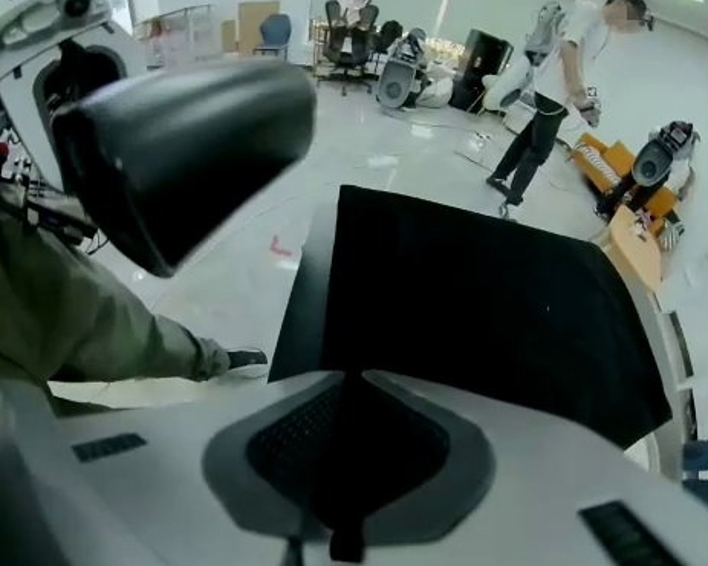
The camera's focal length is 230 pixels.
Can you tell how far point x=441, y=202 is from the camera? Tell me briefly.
1.42m.
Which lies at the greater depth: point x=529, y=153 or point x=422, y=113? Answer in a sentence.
Point x=422, y=113, it's more distant.
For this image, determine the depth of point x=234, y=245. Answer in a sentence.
Its depth is about 1.07m.
